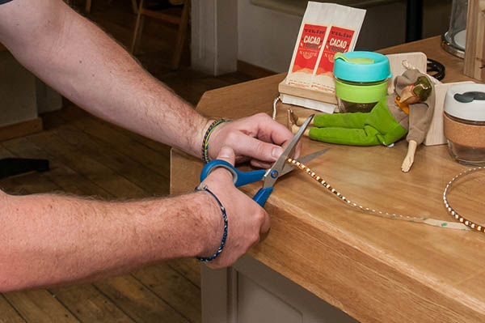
Please estimate the real-world length of the teal cup lid at (x=361, y=66), taking its longest visible dimension.
A) 0.08 meters B) 0.15 meters
Answer:
A
What is the longest measurement of the small wooden object at (x=307, y=93)?
A) 0.02 meters B) 0.09 meters C) 0.17 meters D) 0.05 meters
Answer:
B
Nearer to camera: the small wooden object at (x=307, y=93), or the scissors?
A) the small wooden object B) the scissors
Answer:
B
